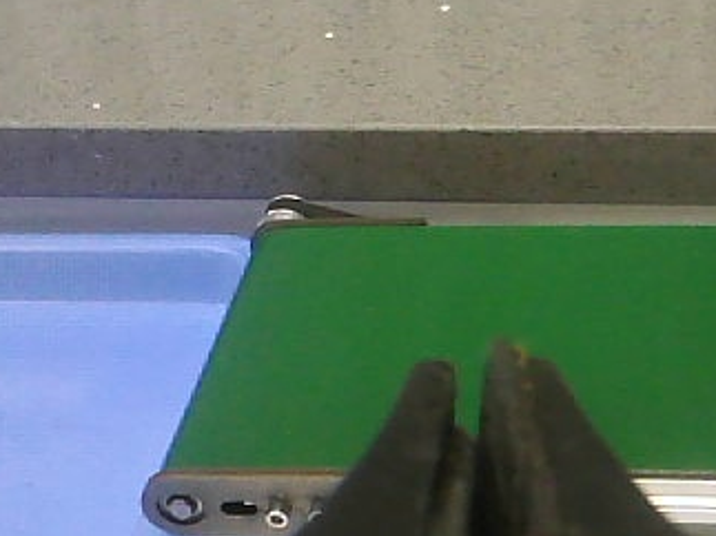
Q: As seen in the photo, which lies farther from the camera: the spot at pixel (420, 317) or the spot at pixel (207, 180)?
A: spot at pixel (207, 180)
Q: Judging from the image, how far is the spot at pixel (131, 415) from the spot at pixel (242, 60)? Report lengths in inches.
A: 8.0
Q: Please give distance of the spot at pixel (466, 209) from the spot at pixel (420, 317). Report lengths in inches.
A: 4.5
